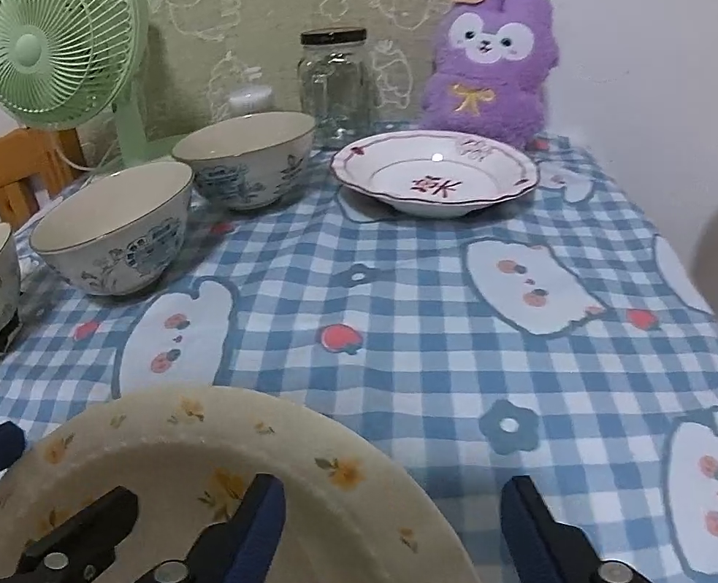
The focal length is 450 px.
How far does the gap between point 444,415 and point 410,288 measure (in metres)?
0.100

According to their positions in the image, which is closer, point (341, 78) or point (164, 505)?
point (164, 505)

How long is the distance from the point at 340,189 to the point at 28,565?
373 millimetres

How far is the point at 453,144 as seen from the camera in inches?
16.92

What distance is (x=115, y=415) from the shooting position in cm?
15.5

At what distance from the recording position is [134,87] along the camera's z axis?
0.433 meters

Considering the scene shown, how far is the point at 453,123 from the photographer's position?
440 mm

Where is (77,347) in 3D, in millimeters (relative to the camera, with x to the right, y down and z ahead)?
(-192, 29, 261)

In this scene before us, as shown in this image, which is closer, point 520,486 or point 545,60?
point 520,486

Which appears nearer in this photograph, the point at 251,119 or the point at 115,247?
the point at 115,247

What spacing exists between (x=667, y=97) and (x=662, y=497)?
0.564 meters

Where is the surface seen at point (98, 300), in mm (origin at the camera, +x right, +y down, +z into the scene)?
(-199, -1, 304)

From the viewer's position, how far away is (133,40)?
1.094 feet

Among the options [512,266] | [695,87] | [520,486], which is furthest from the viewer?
[695,87]

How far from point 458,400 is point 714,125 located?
62.0 cm

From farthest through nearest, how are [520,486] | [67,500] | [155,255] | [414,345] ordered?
[155,255] → [414,345] → [67,500] → [520,486]

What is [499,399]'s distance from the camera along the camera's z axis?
20.6 cm

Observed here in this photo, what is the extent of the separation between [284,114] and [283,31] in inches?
7.60

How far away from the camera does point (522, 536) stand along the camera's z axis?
0.277ft

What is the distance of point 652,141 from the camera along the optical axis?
20.30 inches

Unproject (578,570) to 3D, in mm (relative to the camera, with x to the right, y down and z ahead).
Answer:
(40, 50, 64)

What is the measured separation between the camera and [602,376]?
0.213 meters

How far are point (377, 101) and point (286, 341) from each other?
16.11 inches
